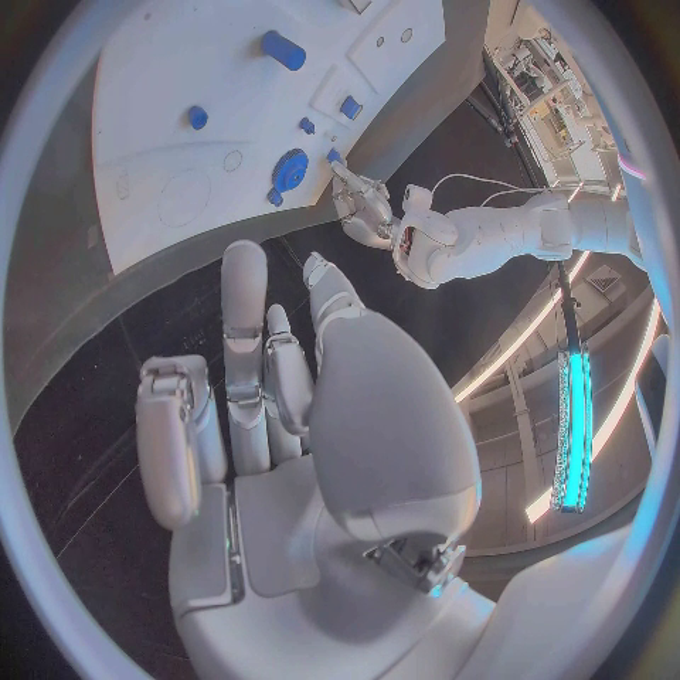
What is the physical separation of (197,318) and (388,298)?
92.0 cm

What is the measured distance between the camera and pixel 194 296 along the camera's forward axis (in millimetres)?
659

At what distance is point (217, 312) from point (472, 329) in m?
1.38

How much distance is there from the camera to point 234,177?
0.598ft

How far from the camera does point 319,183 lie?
34.4cm

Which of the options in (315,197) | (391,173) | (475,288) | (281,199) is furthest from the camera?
(475,288)

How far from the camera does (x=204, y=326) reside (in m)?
0.66

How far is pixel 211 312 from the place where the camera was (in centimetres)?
69.6

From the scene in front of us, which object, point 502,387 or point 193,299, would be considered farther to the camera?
point 502,387

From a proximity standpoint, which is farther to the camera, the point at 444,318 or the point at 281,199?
the point at 444,318

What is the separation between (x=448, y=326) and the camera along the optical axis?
3.368 ft

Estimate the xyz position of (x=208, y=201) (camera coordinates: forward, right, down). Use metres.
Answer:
(0.179, -0.152, -0.134)

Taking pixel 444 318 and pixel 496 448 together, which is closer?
pixel 444 318

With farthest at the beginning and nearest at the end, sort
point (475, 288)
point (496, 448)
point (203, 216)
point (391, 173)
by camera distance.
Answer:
point (496, 448), point (475, 288), point (391, 173), point (203, 216)

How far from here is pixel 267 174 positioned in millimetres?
222

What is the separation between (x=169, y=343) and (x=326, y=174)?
705 millimetres

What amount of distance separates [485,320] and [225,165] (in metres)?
1.34

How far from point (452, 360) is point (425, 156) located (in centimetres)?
95.4

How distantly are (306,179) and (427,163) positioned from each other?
0.56m

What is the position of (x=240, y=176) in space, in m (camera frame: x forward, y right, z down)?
(0.187, -0.117, -0.163)

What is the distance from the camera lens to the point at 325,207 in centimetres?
46.5

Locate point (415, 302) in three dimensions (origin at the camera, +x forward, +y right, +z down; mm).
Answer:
(1008, 456, -169)

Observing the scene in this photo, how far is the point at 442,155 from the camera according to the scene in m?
0.52
